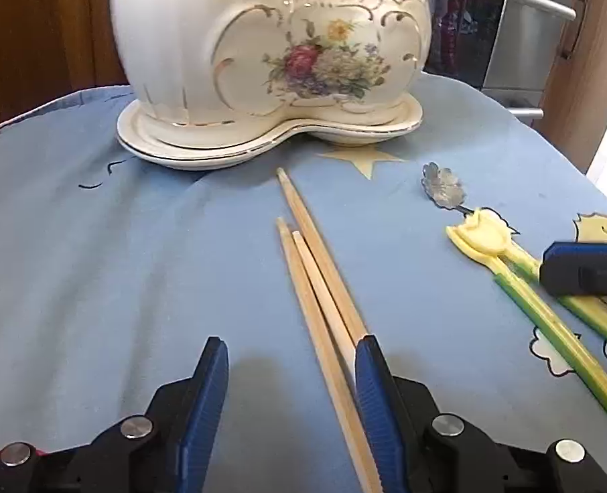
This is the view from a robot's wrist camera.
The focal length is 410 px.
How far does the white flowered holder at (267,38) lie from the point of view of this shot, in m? Approximately 0.161 m.
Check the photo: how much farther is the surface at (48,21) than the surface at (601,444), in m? It's 0.191 m deeper.
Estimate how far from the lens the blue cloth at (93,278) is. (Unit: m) 0.148 m.
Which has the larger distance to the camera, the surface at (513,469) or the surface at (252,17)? That's the surface at (252,17).
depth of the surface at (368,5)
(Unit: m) It's 0.173 m away.
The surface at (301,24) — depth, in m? It's about 0.169 m away.
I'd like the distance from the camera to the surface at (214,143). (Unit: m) Approximately 0.196 m.
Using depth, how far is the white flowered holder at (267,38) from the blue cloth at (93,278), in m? Somewhere around 0.124 m.
